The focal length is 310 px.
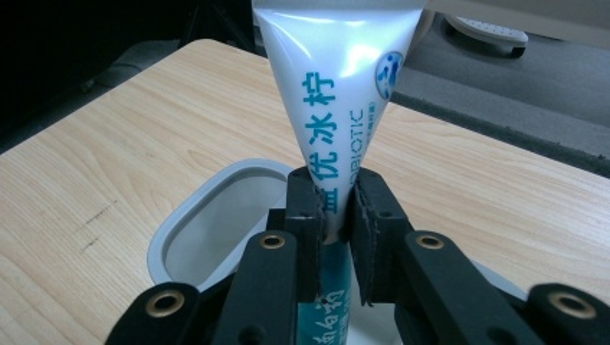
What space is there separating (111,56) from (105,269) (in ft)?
4.80

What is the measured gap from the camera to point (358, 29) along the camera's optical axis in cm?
7.0

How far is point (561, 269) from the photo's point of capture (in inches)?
9.37

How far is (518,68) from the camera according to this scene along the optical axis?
1432 mm

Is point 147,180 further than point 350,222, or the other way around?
point 147,180

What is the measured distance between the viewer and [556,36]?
997 millimetres

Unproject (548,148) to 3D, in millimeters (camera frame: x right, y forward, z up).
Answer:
(881, 1118, 85)

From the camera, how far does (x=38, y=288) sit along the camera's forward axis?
231mm

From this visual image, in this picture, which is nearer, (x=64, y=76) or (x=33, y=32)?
(x=33, y=32)

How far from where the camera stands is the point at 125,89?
38.5 centimetres

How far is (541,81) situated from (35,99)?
82.72 inches

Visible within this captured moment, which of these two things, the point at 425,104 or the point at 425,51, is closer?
the point at 425,104

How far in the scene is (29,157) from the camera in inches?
12.39

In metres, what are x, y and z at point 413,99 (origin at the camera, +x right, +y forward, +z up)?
(0.455, 1.301, 0.302)

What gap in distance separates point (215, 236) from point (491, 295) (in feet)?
0.46

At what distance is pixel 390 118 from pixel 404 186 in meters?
0.09

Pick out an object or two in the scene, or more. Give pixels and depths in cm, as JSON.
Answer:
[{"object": "white tube", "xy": [331, 79], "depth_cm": 7.4}, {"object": "grey oval cup", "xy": [187, 216], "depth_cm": 14.2}]

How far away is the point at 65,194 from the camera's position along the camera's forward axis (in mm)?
285
